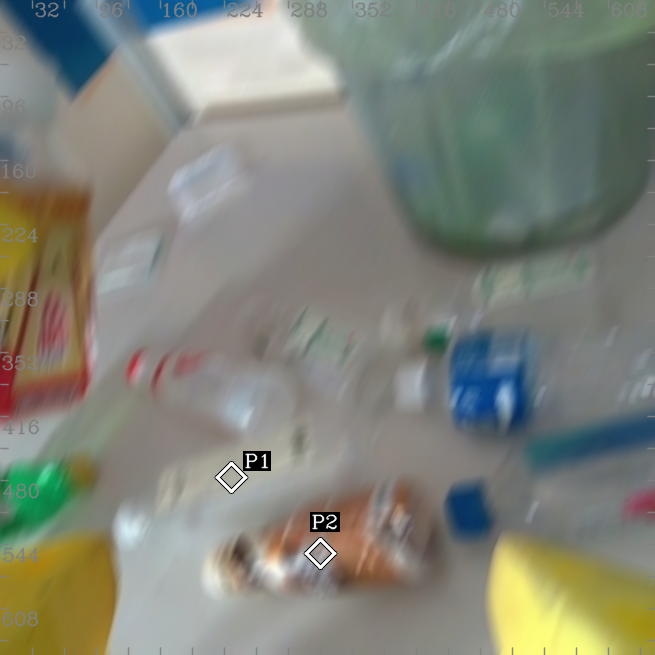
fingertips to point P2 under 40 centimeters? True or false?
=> True.
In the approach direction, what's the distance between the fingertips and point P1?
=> About 26.3 centimeters, forward only.
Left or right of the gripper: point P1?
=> It's left for point P1.
